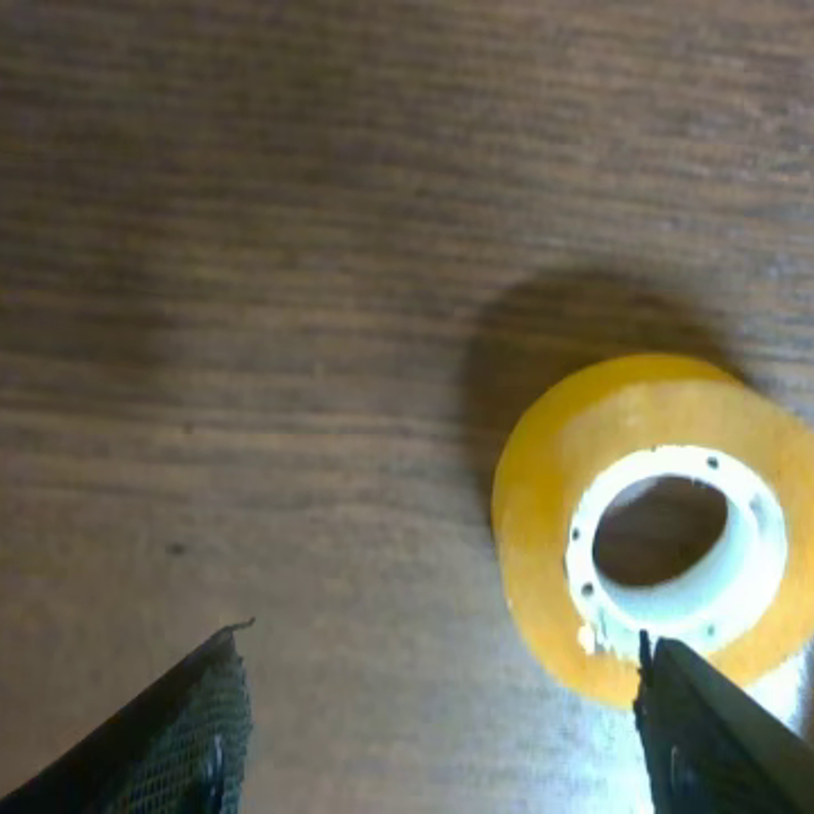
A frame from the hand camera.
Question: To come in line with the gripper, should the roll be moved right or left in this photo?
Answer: Left

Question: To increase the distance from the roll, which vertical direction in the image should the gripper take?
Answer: Down

